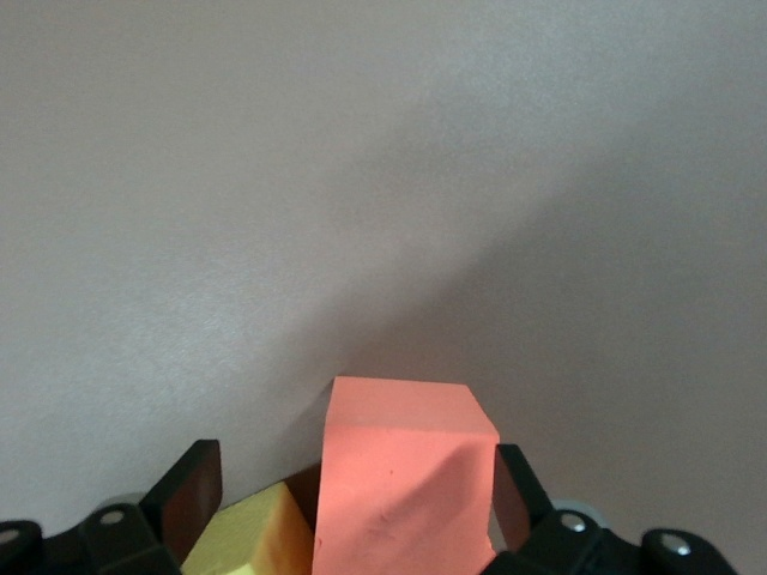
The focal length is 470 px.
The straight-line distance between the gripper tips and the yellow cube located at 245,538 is 6.4 centimeters.
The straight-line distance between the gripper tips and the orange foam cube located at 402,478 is 1.6 centimeters.
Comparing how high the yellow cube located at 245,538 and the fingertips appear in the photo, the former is lower.
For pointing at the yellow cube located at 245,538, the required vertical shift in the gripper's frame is down.
